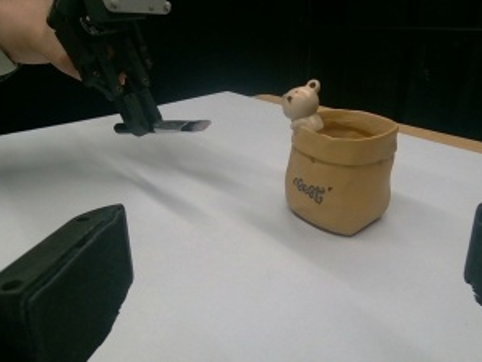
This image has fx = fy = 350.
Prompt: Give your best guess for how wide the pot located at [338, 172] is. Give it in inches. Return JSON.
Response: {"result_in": 3.0}

